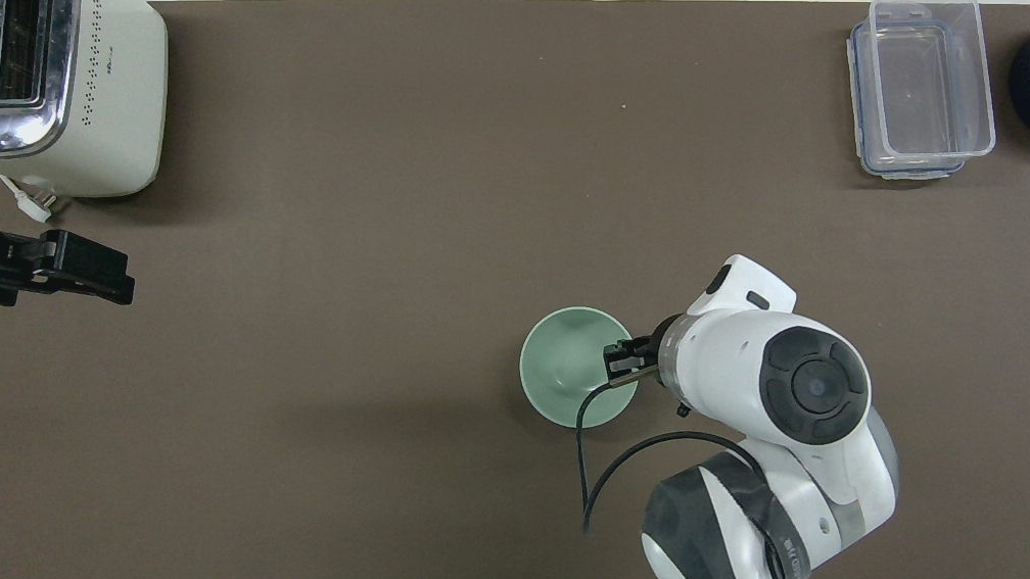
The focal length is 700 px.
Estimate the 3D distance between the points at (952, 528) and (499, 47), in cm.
80.4
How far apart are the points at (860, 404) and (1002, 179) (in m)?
0.62
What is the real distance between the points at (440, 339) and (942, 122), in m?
0.68
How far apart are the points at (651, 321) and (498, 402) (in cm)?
21.0
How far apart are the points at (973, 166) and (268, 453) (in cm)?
93.4
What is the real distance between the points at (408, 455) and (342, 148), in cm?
39.1
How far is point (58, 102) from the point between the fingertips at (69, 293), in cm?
29.6
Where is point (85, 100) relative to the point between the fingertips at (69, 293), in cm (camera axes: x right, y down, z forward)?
-13.0, -20.2, 19.8
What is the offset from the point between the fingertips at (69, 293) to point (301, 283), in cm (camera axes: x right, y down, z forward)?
4.6, -1.3, 32.1
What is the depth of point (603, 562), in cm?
82.0
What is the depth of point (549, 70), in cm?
89.0
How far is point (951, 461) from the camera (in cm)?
83.7
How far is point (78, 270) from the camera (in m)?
0.45
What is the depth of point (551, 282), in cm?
86.1
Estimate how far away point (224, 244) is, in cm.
86.6
